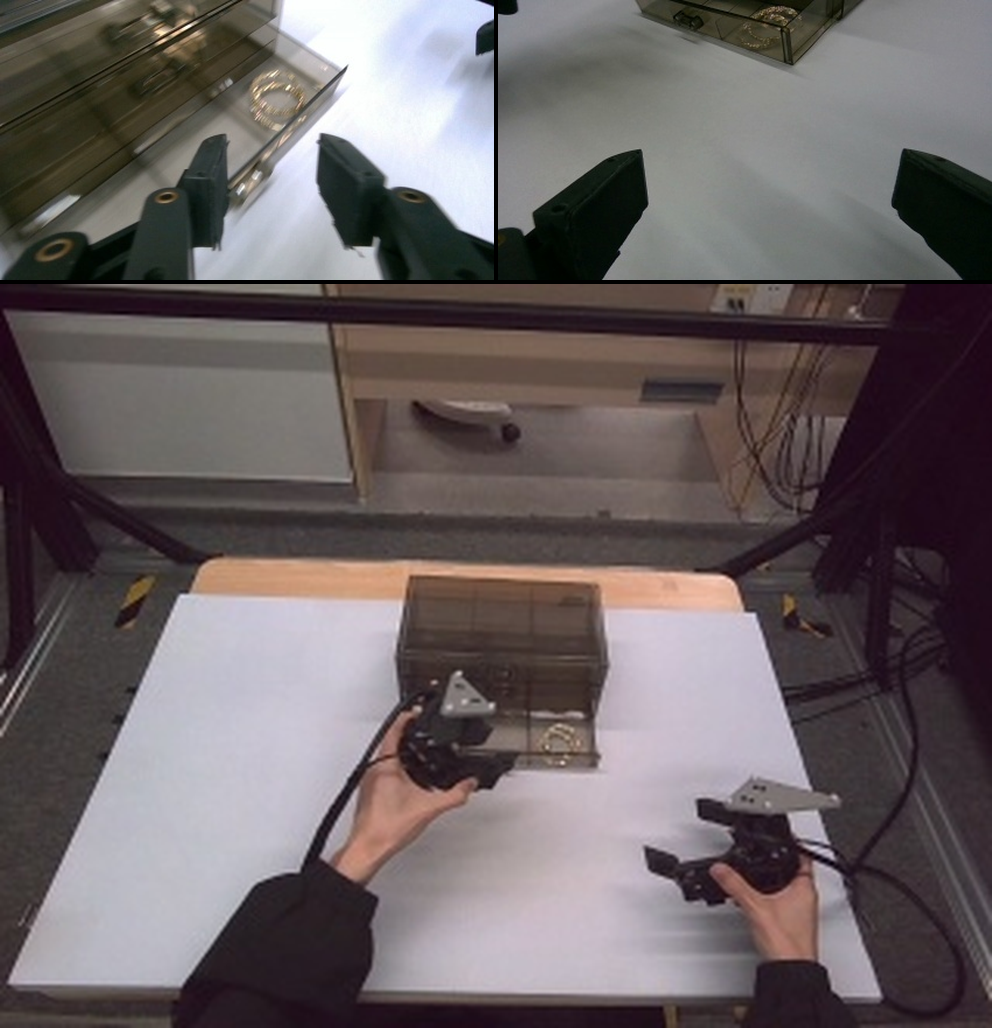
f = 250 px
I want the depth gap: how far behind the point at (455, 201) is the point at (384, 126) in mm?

30 millimeters.

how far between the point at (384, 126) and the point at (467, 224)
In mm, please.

81 millimeters.

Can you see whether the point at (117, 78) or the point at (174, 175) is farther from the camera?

The point at (174, 175).

